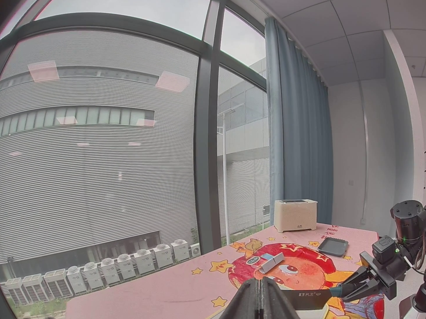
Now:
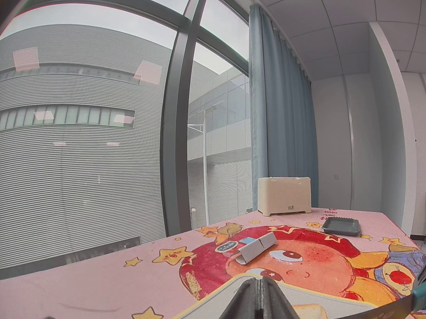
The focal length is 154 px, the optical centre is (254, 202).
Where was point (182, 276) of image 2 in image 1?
[231, 280]
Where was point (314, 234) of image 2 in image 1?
[311, 253]
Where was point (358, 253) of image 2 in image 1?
[334, 270]
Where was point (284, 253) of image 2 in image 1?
[287, 267]
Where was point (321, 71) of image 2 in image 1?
[337, 76]
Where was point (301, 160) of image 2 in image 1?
[316, 169]
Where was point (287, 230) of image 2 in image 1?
[293, 248]
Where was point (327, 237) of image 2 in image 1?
[318, 256]
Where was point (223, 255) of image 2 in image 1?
[251, 267]
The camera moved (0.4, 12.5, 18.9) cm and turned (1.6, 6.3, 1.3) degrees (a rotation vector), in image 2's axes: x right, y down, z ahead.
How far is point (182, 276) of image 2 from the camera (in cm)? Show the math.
Match in image 1: (231, 280)
Lens distortion: too large to triangulate
Depth by eye ≈ 21.2 cm
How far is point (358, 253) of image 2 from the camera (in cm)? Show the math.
Match in image 1: (334, 270)
Lens distortion: too large to triangulate
Depth by eye ≈ 26.2 cm
